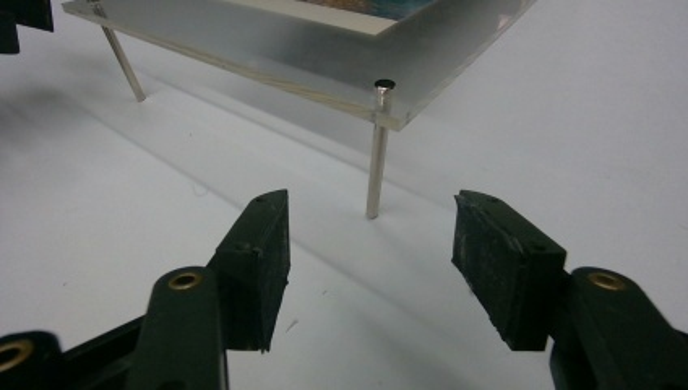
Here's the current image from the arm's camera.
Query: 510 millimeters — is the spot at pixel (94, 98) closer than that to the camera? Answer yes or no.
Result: yes
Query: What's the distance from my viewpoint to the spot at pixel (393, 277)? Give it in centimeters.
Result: 15.5
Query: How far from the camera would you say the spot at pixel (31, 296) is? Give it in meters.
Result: 0.174
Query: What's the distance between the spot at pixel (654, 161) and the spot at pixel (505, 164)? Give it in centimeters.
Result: 7.0
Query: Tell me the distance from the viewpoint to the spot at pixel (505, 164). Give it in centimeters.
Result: 18.5
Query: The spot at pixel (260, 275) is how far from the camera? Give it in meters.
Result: 0.071
